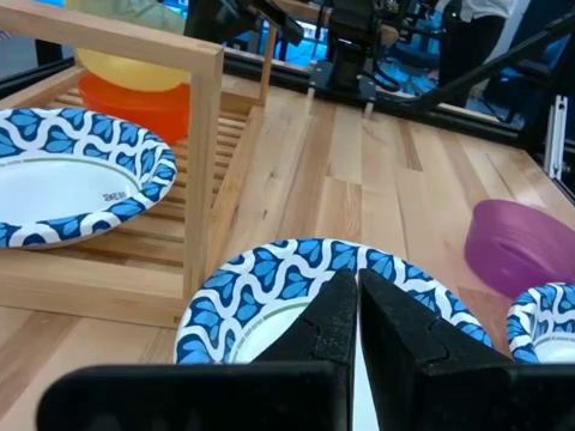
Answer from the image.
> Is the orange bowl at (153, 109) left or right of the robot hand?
left
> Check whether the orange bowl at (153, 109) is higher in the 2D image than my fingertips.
Yes.
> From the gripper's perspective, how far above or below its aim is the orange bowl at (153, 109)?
You need 2.8 centimeters up.
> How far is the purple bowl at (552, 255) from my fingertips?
Distance is 35.7 centimeters.
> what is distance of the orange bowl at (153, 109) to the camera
It's about 38.4 centimeters away.
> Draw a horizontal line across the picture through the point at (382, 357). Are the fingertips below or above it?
The fingertips appear above the point at (382, 357) in the picture.
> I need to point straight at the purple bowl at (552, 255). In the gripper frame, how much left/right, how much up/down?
Shift 22.2 centimeters right and 11.0 centimeters down.
